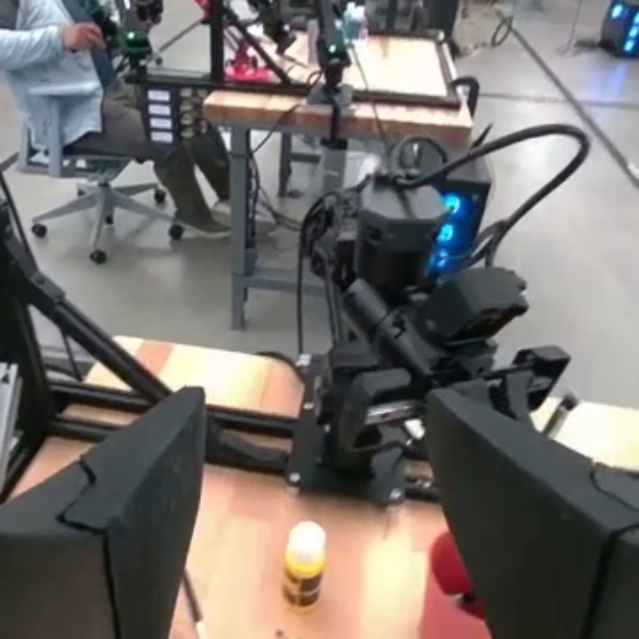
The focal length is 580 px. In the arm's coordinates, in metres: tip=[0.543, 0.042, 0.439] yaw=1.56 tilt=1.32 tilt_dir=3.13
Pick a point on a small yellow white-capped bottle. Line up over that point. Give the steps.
Small yellow white-capped bottle: at (307, 567)
Where the gripper would land: below the image
Offset right in the image ≈ 0.025 m
Offset up in the image ≈ 0.191 m
Image right, in the arm's axes = (cos(yaw), sin(yaw)) = (cos(1.56), sin(1.56)) = (0.011, 1.000)
Image up, in the arm's axes = (-sin(yaw), cos(yaw)) = (-1.000, 0.011)
Move = offset right × image right + offset up × image up = 0.025 × (0.011, 1.000) + 0.191 × (-1.000, 0.011) = (-0.191, 0.027) m
New position = tip + move = (0.543, 0.042) + (-0.191, 0.027) = (0.352, 0.069) m
Distance to move = √((-0.191)² + 0.027²) = 0.193 m
Lined up before moving (within 0.02 m)? 0.193 ≥ 0.02, so no
